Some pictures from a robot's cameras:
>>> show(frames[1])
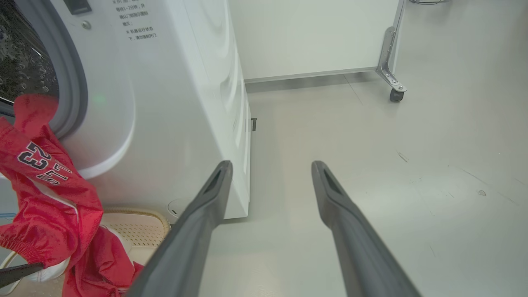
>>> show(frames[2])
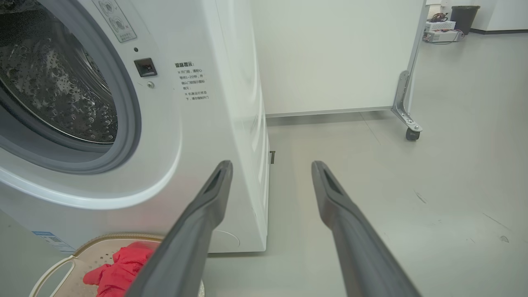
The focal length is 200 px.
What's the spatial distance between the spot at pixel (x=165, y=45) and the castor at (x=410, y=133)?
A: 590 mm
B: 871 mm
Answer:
B
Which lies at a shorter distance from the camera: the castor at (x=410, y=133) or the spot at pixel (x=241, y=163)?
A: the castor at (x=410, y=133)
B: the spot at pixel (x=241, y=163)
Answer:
B
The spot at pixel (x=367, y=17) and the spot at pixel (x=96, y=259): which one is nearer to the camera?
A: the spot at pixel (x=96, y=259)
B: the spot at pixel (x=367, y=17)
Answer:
A
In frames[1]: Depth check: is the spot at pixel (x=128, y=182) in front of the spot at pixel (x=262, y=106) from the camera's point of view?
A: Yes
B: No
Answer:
A
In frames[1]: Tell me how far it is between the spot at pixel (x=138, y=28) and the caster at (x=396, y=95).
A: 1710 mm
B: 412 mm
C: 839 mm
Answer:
C
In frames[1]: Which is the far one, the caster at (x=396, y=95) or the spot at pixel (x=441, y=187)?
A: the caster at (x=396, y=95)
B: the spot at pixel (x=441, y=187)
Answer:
A
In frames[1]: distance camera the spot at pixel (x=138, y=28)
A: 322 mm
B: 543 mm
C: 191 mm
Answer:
C
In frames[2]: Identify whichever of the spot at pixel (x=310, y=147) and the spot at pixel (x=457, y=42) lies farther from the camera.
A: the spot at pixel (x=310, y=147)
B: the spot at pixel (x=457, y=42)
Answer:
B
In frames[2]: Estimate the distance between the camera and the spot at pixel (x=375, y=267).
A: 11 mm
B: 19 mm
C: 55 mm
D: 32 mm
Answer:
C
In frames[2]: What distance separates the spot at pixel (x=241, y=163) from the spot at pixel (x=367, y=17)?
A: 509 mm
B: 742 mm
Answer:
B
